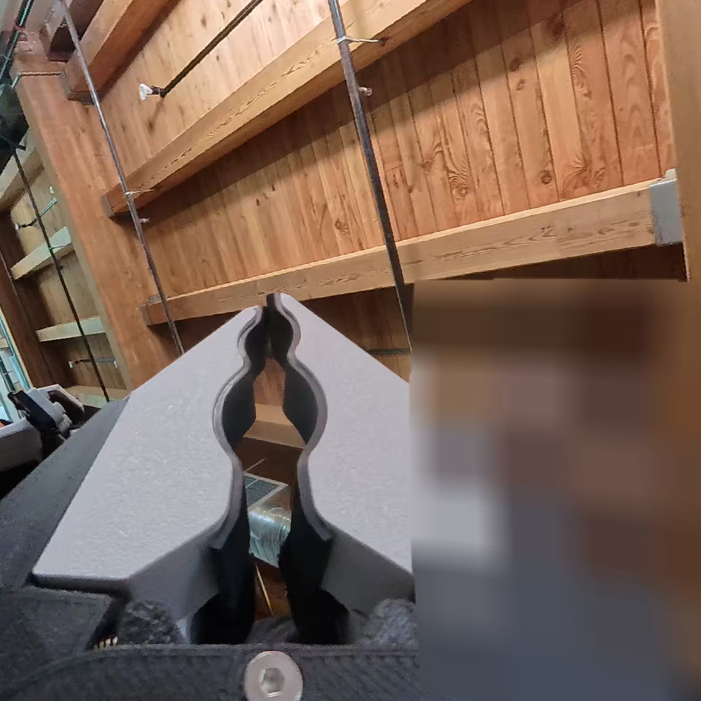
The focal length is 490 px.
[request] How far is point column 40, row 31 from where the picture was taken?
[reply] Point column 40, row 31 sits about 4.2 m away.
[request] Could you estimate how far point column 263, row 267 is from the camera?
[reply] Point column 263, row 267 sits about 4.0 m away.
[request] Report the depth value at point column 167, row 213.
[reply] About 4.6 m from the camera.
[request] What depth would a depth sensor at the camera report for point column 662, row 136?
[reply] 2.2 m.
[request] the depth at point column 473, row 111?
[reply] It's 2.6 m away.
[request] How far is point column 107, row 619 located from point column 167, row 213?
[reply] About 5.1 m, straight-line.
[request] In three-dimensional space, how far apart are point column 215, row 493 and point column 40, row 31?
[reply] Best guess: 6.0 m.
